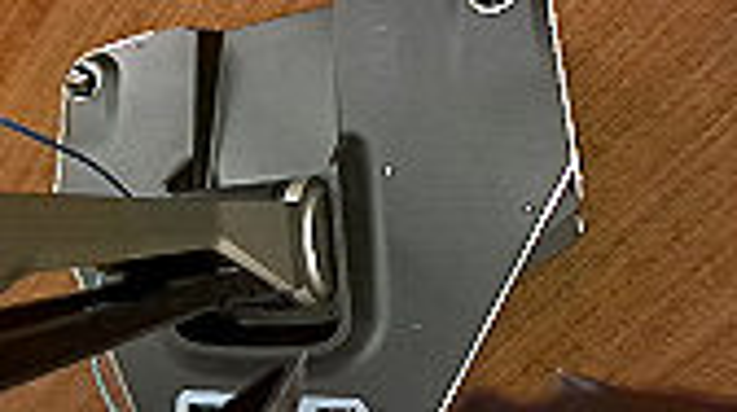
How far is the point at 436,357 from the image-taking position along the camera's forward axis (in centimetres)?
37.2

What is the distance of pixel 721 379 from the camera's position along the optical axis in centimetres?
54.9

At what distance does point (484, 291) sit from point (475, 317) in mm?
26

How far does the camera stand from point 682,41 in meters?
0.56

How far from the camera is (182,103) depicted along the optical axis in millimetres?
517

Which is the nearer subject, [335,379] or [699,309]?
[335,379]

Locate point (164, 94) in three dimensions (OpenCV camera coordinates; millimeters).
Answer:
(-271, -150, 528)

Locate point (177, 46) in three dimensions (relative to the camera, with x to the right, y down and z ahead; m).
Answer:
(-0.257, -0.217, 0.535)

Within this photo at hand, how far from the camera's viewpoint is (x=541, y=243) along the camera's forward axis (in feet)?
1.26

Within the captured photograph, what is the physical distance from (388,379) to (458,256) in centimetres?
13.6

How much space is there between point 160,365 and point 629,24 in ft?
2.58

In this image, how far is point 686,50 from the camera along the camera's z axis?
55.8 centimetres

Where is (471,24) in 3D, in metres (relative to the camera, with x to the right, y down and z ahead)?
(0.110, -0.192, 0.417)

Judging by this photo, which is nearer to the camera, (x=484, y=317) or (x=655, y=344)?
(x=484, y=317)

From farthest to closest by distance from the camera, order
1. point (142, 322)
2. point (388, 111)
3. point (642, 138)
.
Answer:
point (642, 138), point (388, 111), point (142, 322)

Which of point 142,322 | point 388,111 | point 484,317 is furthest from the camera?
point 388,111

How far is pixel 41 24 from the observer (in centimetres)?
92.5

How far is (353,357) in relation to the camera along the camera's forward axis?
1.272ft

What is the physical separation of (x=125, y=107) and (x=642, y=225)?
75.2 centimetres

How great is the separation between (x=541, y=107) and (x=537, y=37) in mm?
74

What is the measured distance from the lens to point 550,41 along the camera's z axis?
39.5 centimetres

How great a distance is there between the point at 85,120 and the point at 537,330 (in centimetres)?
73.6

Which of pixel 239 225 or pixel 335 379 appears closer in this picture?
pixel 239 225
